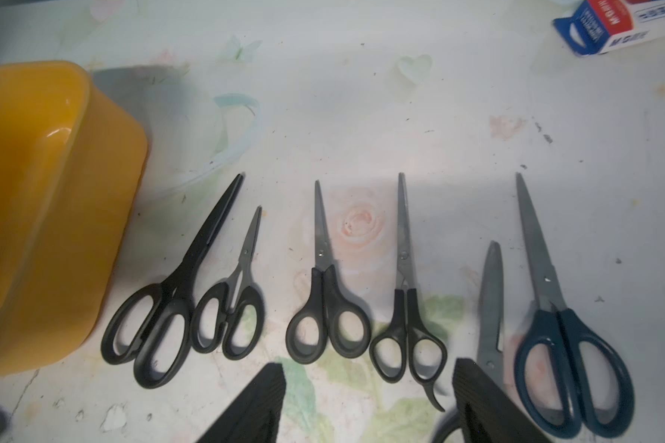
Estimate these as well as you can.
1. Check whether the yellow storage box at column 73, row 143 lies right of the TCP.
no
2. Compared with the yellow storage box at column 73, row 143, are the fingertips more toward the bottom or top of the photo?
bottom
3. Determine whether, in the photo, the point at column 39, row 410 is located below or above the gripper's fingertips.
below
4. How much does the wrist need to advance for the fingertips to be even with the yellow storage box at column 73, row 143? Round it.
~13 centimeters
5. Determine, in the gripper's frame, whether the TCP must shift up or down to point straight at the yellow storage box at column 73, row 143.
up
